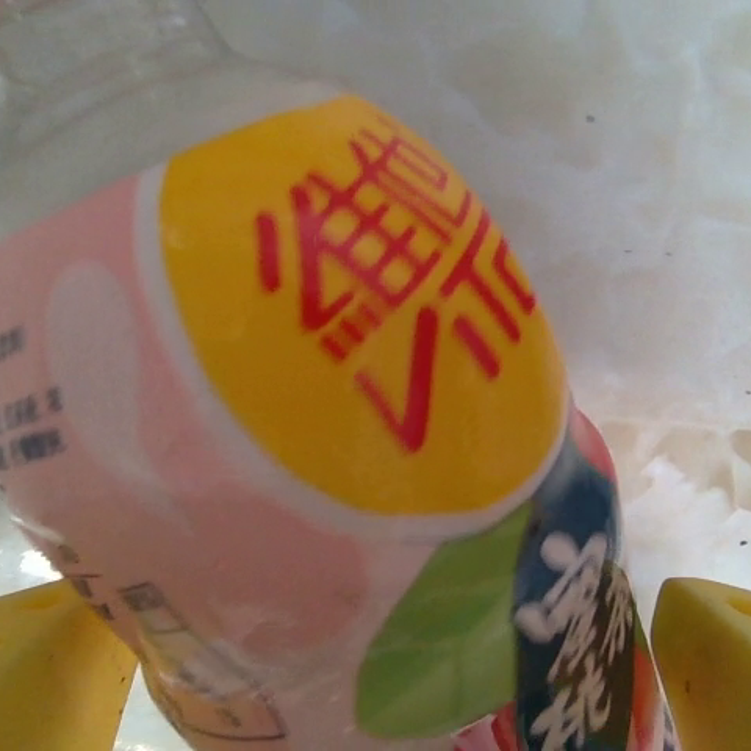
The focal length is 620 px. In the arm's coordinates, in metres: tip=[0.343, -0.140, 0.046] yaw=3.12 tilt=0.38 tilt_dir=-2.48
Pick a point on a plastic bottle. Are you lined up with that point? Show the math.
Plastic bottle: pixel (255, 368)
Going straight down, the gripper lands at: (350, 515)
Offset right in the picture ≈ -0.022 m
Offset up in the picture ≈ 0.044 m
Picture right, in the arm's axes = (cos(yaw), sin(yaw)) = (cos(3.12), sin(3.12)) = (-1.000, 0.022)
Picture up, in the arm's axes = (-sin(yaw), cos(yaw)) = (-0.022, -1.000)
Move = offset right × picture right + offset up × picture up = -0.022 × (-1.000, 0.022) + 0.044 × (-0.022, -1.000) = (0.021, -0.044) m
New position = tip + move = (0.343, -0.140) + (0.021, -0.044) = (0.364, -0.184) m
Length of the move = √(0.021² + (-0.044)²) = 0.049 m
Lined up (within 0.02 m)? 0.049 ≥ 0.02, so no
